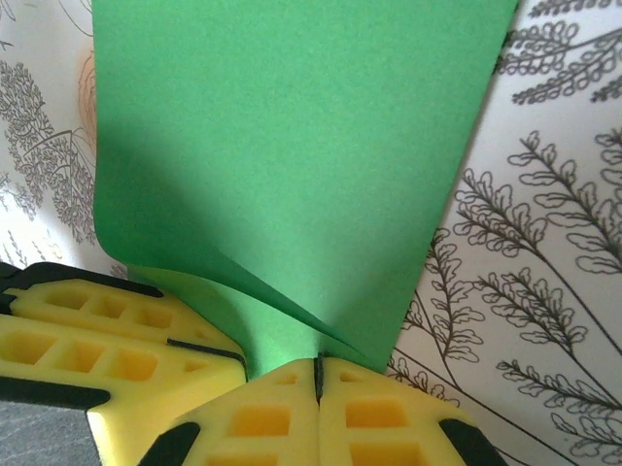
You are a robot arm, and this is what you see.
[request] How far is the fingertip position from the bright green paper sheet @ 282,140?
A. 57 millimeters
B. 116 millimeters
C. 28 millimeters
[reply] A. 57 millimeters
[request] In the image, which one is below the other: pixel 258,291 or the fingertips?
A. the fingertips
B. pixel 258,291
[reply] A. the fingertips
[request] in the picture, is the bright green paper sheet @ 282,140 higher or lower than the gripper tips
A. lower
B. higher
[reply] B. higher
